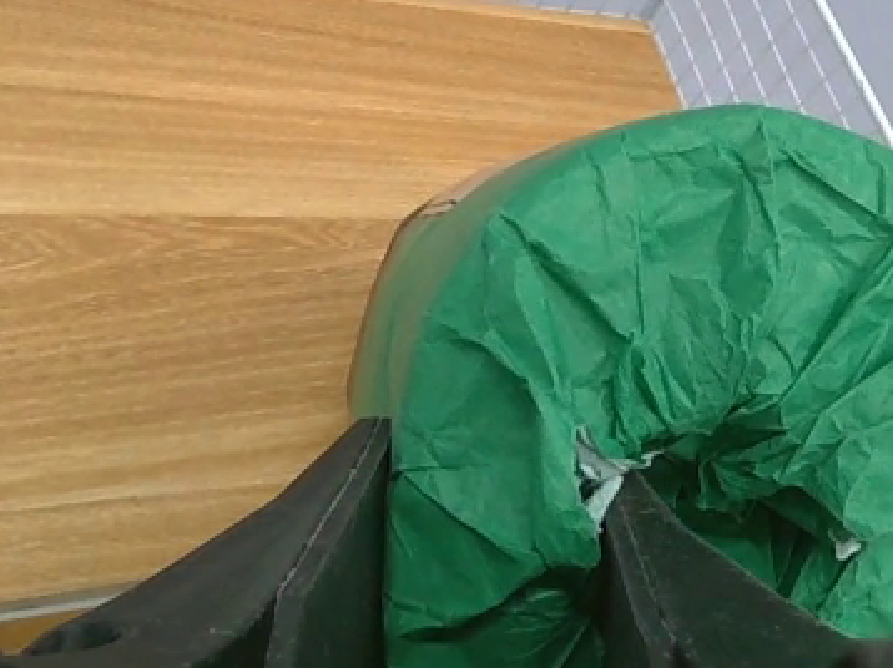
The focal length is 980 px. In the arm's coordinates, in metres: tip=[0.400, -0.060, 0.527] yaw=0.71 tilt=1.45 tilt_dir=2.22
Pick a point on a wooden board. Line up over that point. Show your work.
Wooden board: pixel (73, 203)
Spot straight below the gripper: (501, 473)
Offset right in the picture ≈ -0.079 m
Offset up in the picture ≈ 0.098 m
Picture right, in the arm's axes = (cos(yaw), sin(yaw)) = (cos(0.71), sin(0.71)) = (0.758, 0.652)
Picture up, in the arm's axes = (-sin(yaw), cos(yaw)) = (-0.652, 0.758)
Move = offset right * picture right + offset up * picture up = -0.079 * (0.758, 0.652) + 0.098 * (-0.652, 0.758) = (-0.124, 0.023) m
Goal = tip + move = (0.400, -0.060) + (-0.124, 0.023) = (0.276, -0.037) m
Length of the move = sqrt((-0.124)^2 + 0.023^2) = 0.126 m
Lined up before the move (within 0.02 m)? 0.126 >= 0.02, so no
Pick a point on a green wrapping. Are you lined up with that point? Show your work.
Green wrapping: pixel (727, 295)
Spot straight below the gripper: (501, 473)
Offset right in the picture ≈ 0.013 m
Offset up in the picture ≈ 0.010 m
Picture right, in the arm's axes = (cos(yaw), sin(yaw)) = (cos(0.71), sin(0.71)) = (0.758, 0.652)
Picture up, in the arm's axes = (-sin(yaw), cos(yaw)) = (-0.652, 0.758)
Move = offset right * picture right + offset up * picture up = 0.013 * (0.758, 0.652) + 0.010 * (-0.652, 0.758) = (0.003, 0.016) m
Goal = tip + move = (0.400, -0.060) + (0.003, 0.016) = (0.403, -0.044) m
Length of the move = sqrt(0.003^2 + 0.016^2) = 0.016 m
Lined up (within 0.02 m)? 0.016 < 0.02, so yes
